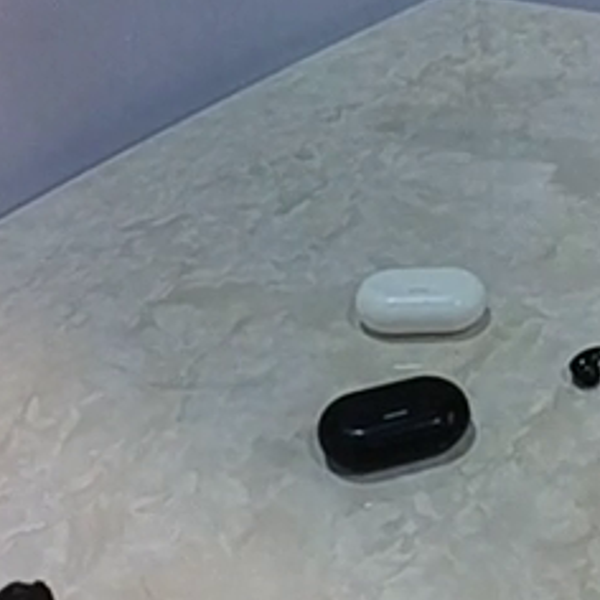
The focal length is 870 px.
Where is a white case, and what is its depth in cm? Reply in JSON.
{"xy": [423, 298], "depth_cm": 43.7}
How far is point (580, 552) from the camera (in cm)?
31.6
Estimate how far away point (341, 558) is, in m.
0.323
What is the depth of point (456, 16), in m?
0.881
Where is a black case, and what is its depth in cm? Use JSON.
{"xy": [395, 423], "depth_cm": 36.0}
